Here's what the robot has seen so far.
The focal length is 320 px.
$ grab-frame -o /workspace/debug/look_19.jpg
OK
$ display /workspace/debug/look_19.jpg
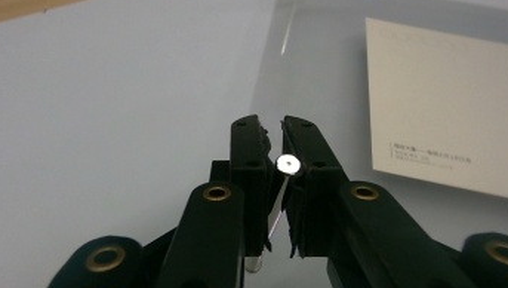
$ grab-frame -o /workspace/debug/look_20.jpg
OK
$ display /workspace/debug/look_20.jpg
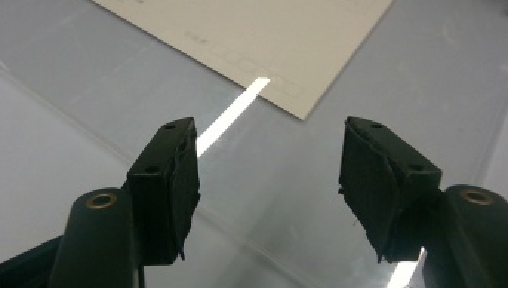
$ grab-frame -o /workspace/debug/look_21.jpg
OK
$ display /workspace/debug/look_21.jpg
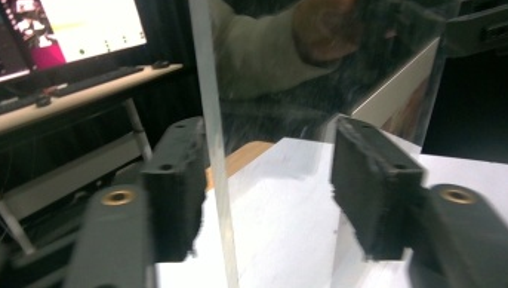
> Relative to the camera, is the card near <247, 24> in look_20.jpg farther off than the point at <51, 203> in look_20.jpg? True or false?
True.
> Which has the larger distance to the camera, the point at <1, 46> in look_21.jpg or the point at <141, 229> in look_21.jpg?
My answer is the point at <1, 46> in look_21.jpg.
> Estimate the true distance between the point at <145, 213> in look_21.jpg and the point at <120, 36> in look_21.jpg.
That's roughly 73.0 inches.
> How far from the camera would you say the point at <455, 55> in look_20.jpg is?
8.2 inches or so.
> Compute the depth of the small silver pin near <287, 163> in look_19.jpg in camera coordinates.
3.5 inches or so.
